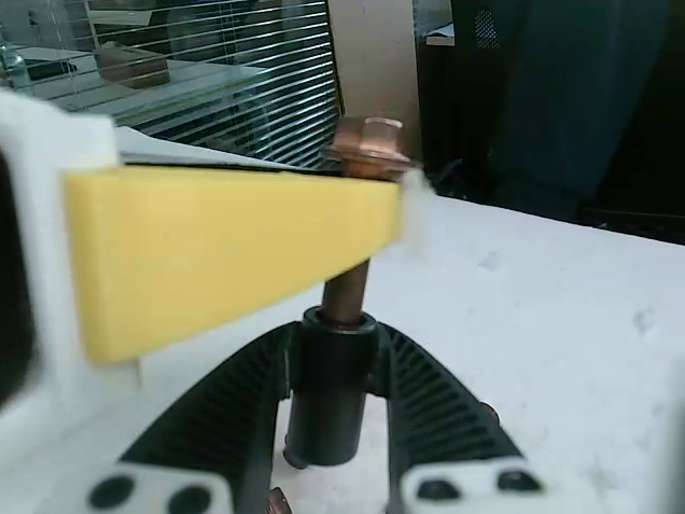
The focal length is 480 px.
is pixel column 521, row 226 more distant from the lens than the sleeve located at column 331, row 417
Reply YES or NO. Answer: YES.
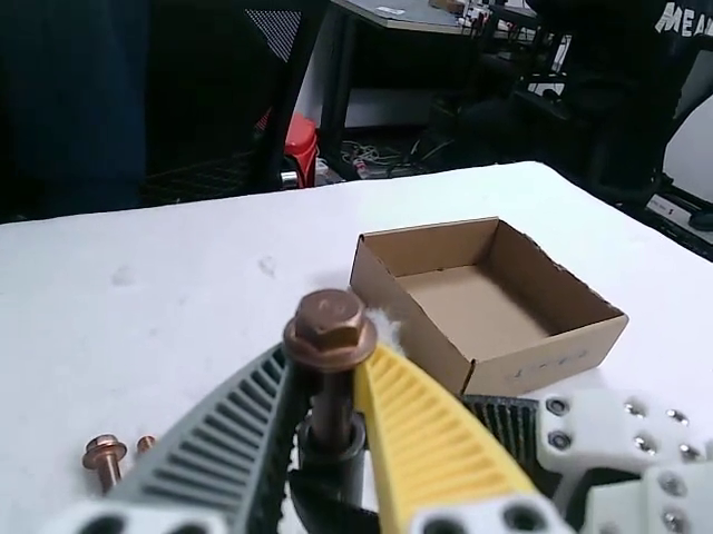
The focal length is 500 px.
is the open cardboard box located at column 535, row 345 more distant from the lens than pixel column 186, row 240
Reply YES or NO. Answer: NO.
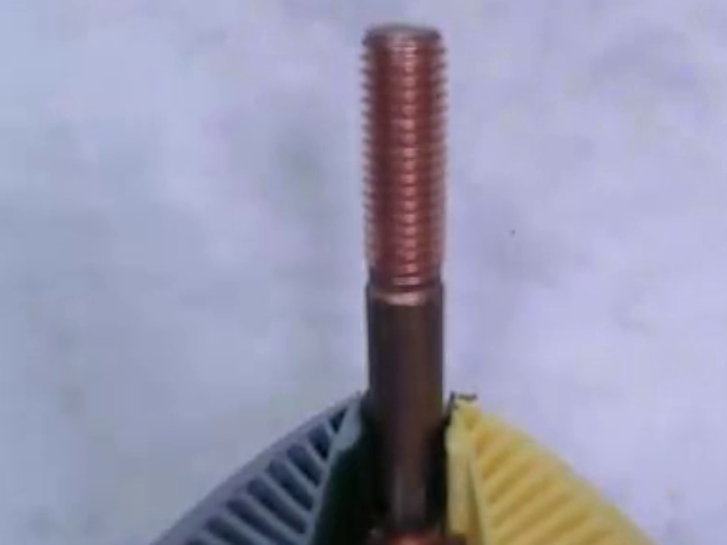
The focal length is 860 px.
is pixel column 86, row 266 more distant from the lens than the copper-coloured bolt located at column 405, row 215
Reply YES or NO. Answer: YES.
